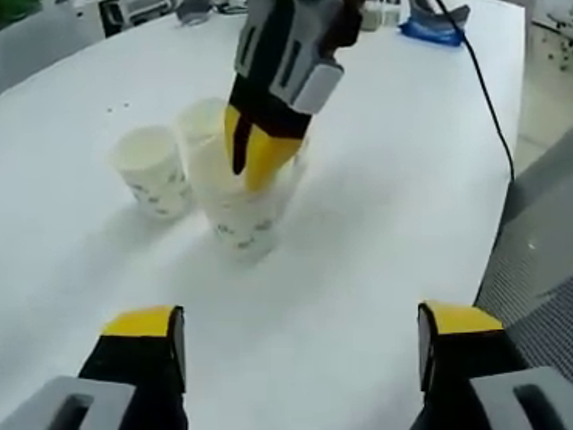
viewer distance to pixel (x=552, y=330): 0.198 metres.
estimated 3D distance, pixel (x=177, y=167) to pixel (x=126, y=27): 3.006 metres.
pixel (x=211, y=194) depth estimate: 0.246 metres.
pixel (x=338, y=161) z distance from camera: 0.395 metres.
